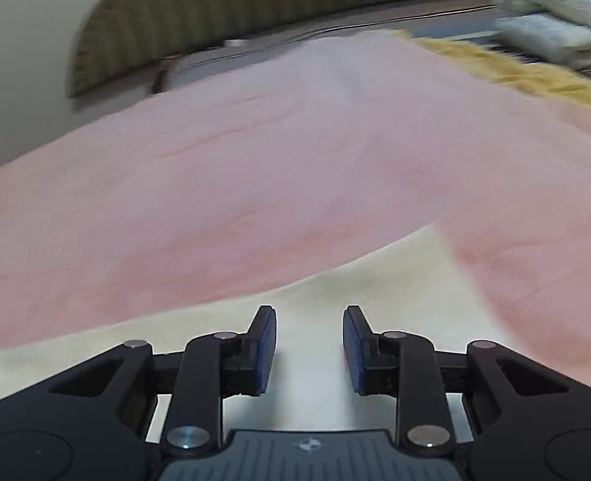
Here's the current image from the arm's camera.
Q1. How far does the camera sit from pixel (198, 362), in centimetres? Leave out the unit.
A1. 8.2

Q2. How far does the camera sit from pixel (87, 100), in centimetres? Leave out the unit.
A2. 129.5

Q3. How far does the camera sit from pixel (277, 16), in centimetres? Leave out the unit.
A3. 127.5

